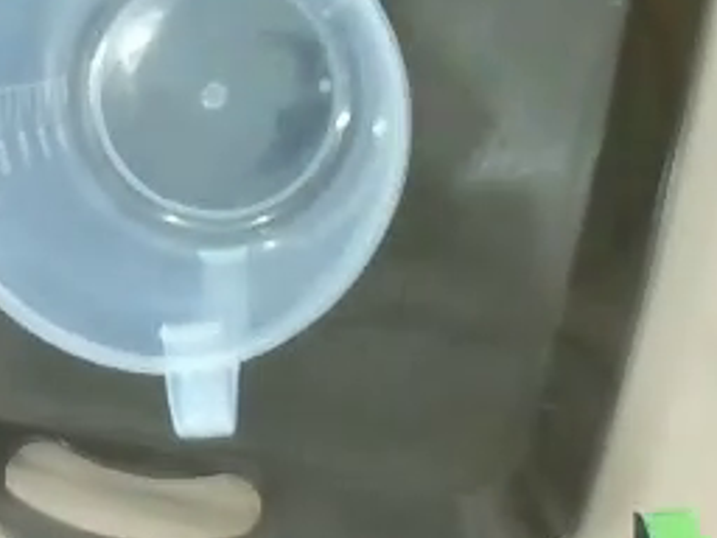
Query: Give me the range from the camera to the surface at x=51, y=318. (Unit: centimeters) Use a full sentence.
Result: Seen from the camera, the surface at x=51, y=318 lies at a depth of 19.9 centimeters.
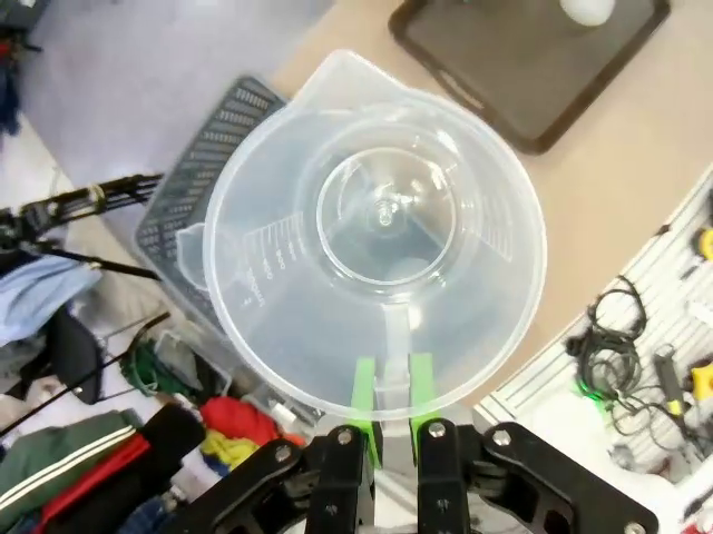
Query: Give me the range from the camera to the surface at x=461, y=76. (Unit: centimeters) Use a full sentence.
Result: Seen from the camera, the surface at x=461, y=76 lies at a depth of 51.0 centimeters.
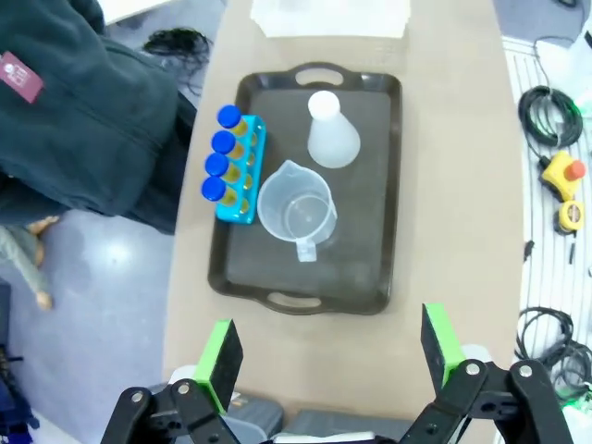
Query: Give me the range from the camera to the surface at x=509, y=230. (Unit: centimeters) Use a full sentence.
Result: Seen from the camera, the surface at x=509, y=230 lies at a depth of 46.8 centimeters.
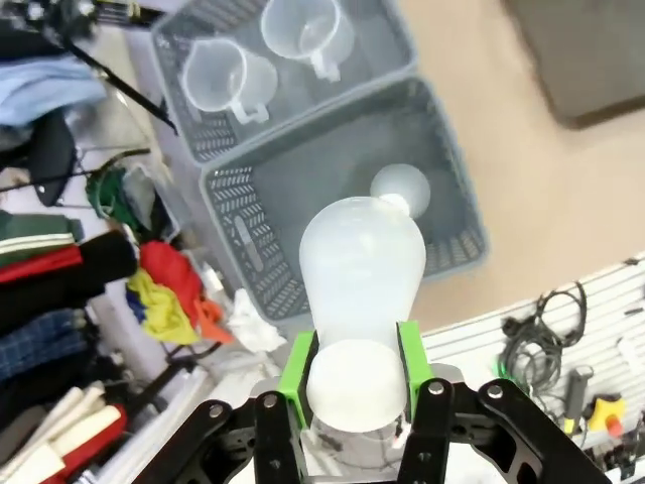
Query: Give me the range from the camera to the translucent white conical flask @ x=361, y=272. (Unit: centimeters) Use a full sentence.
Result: Seen from the camera, the translucent white conical flask @ x=361, y=272 lies at a depth of 17.4 centimeters.
